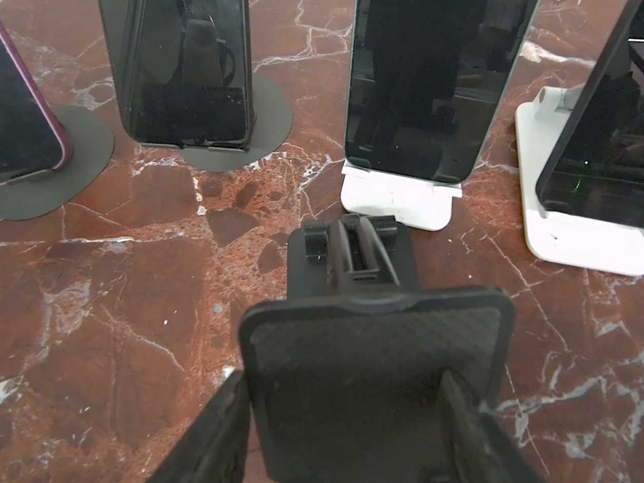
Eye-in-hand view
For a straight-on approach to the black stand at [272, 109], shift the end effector 5.3 cm left and 2.4 cm up.
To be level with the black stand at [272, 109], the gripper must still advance 18.8 cm.
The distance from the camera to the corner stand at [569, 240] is 19.5 cm.
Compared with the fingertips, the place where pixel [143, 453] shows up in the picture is lower.
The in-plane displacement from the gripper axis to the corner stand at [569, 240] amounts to 12.7 cm right and 2.3 cm down.
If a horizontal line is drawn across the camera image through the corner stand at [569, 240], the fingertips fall below it.
